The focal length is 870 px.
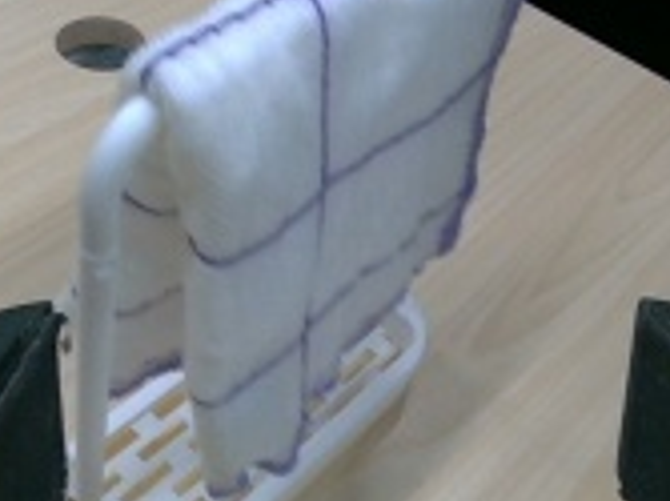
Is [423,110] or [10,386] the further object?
[423,110]

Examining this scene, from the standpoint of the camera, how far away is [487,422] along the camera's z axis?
35.4cm

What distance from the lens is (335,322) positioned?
23.2 cm

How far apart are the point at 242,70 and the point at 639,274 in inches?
12.82

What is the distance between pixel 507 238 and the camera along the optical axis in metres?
0.432

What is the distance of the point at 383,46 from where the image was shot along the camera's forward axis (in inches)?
7.36

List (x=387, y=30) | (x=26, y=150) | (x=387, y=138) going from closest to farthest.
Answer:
(x=387, y=30)
(x=387, y=138)
(x=26, y=150)

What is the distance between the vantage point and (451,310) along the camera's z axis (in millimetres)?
393

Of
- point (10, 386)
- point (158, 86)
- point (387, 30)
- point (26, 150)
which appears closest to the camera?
point (10, 386)

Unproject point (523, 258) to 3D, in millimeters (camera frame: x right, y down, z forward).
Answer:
(90, 4, 425)

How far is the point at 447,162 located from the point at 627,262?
0.222 m

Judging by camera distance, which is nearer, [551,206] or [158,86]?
[158,86]

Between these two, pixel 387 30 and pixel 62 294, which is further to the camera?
pixel 62 294

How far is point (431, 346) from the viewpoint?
1.233 feet

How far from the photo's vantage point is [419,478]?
330 mm

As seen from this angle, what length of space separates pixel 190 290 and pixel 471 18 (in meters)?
0.099

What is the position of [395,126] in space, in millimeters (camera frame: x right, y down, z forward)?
(14, -29, 208)

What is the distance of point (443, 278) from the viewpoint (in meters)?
0.405

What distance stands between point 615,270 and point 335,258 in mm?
258

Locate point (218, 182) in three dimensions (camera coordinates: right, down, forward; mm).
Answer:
(-21, -12, 158)

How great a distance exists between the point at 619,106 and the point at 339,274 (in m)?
0.362

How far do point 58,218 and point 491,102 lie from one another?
25.6 cm

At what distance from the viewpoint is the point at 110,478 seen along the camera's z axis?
0.291m
